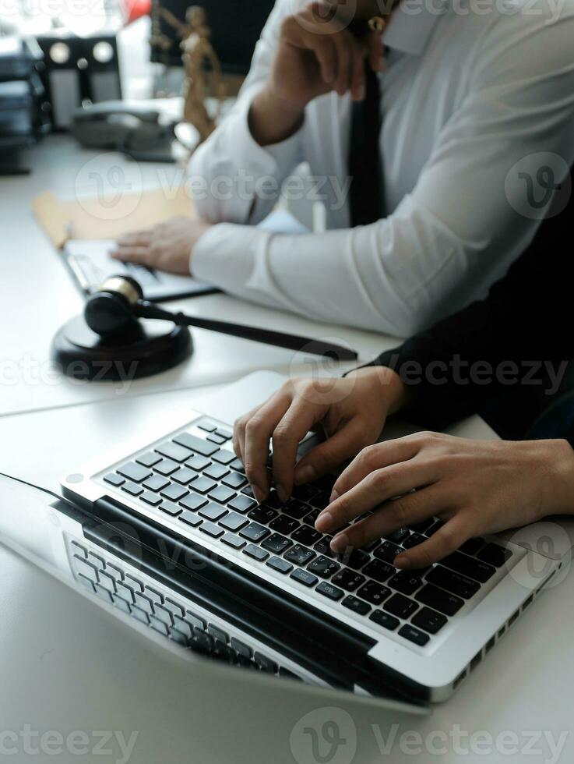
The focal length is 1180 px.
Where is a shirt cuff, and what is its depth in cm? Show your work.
Position in the image: (265, 153)
Endpoints: (237, 125), (290, 169)
Span in pixels = √((290 - 237)² + (169 - 125)²) = 69 px
True span ≈ 8.4 cm
Depth = focal length × true span / span in pixels = 1180 × 8.4 / 69 = 143.7 cm
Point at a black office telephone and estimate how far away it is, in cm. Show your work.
Position in the image: (125, 129)
Endpoints: (72, 118), (173, 140)
Span in pixels = √((173 - 72)² + (140 - 118)²) = 103 px
True span ≈ 16.3 cm
Depth = focal length × true span / span in pixels = 1180 × 16.3 / 103 = 186.7 cm
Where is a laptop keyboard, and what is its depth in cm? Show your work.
Position in the image: (296, 543)
Endpoints: (128, 462), (464, 603)
Span in pixels = √((464 - 128)² + (603 - 462)²) = 364 px
True span ≈ 25.6 cm
Depth = focal length × true span / span in pixels = 1180 × 25.6 / 364 = 83.0 cm
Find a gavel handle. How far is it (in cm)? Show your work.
Position in the image: (251, 333)
Endpoints: (137, 308), (357, 356)
Span in pixels = √((357 - 137)² + (356 - 308)²) = 225 px
True span ≈ 21.3 cm
Depth = focal length × true span / span in pixels = 1180 × 21.3 / 225 = 111.7 cm
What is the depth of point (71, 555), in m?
0.82
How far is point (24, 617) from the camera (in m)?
0.80
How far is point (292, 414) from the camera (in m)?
0.91
